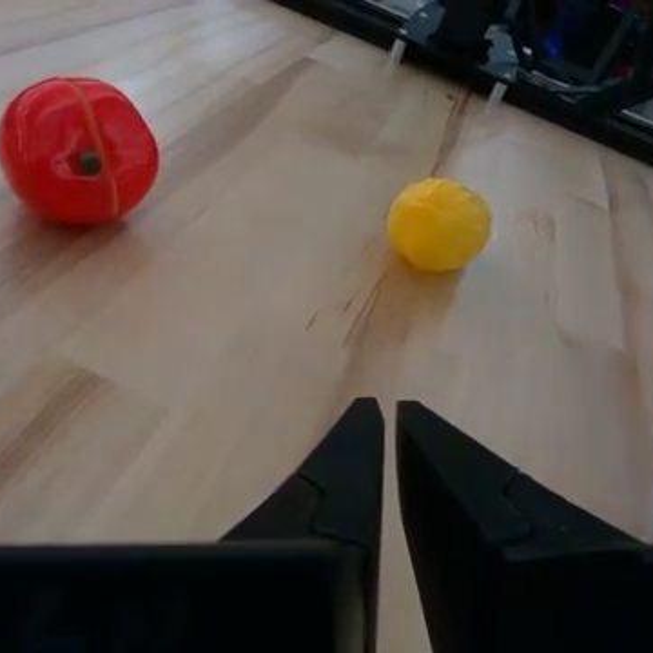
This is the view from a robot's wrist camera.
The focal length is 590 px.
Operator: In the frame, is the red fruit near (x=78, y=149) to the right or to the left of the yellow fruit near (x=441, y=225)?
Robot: left
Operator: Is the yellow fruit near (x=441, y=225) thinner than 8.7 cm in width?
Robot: yes
